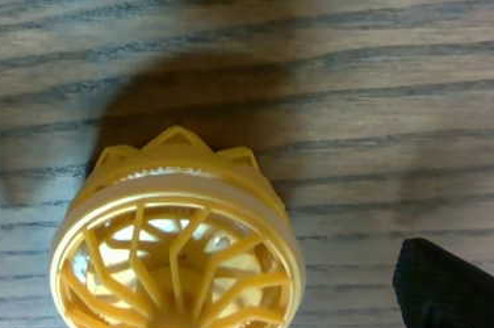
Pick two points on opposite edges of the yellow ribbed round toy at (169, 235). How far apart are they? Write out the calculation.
Real size ~ 4.6 cm
Edge pixels: (55, 235), (294, 235)
Apparent size = 294 - 55 = 239 px
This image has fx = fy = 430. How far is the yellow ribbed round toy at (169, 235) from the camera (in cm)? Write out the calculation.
Distance from the camera = focal length * real size / apparent size = 430 * 4.6 / 239 = 8.3 cm
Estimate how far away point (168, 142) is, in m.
0.094
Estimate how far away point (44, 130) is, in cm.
9.7
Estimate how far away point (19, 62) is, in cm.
9.0
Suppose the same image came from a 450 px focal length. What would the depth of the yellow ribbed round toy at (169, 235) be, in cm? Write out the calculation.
Distance from the camera = focal length * real size / apparent size = 450 * 4.6 / 239 = 8.7 cm
